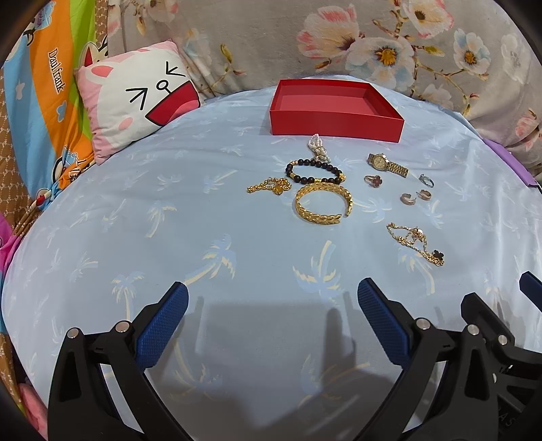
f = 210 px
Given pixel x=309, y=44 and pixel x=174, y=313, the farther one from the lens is pixel x=309, y=44.
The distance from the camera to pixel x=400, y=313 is 7.0 cm.
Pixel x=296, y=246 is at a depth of 17.2 cm.
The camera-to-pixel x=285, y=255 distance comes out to 16.6 cm.
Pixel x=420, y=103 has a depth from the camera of 42.5 cm.
